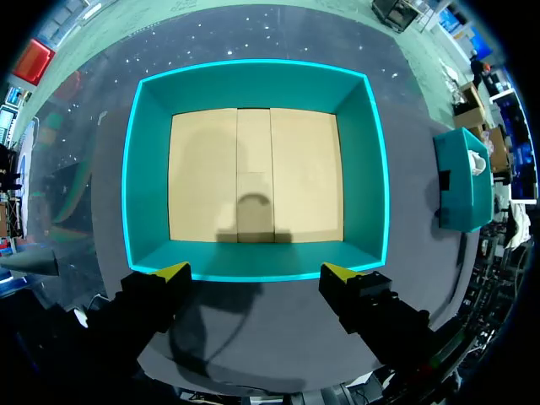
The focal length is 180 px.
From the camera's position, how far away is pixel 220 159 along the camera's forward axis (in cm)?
32.9

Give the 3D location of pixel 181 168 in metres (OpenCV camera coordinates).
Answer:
(-0.163, -0.067, 0.326)

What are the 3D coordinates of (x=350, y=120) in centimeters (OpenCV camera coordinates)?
(16.2, -15.2, 28.0)

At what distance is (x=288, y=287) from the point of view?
0.342m

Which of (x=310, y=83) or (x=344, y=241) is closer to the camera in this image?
(x=310, y=83)

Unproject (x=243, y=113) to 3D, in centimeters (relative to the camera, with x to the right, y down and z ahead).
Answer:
(-4.1, -17.8, 32.7)

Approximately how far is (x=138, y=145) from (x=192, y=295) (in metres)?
0.320

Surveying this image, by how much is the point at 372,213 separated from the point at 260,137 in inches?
9.52

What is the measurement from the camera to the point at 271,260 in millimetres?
250

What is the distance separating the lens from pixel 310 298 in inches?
13.58

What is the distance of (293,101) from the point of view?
303 mm

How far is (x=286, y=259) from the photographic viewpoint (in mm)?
252

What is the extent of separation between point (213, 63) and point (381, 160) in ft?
0.909

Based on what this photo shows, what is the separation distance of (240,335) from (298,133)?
18.64 inches

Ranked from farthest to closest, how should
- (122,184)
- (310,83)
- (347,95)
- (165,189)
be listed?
(165,189), (347,95), (310,83), (122,184)

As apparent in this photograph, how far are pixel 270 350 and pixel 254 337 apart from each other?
0.231 feet

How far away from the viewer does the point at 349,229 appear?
0.314 metres

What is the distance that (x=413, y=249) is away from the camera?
0.355 meters

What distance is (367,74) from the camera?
33.6cm

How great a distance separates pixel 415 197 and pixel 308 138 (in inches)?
13.35

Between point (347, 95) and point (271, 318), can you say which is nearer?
point (347, 95)

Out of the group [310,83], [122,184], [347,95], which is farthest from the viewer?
[347,95]

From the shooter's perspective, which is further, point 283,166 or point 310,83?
point 283,166
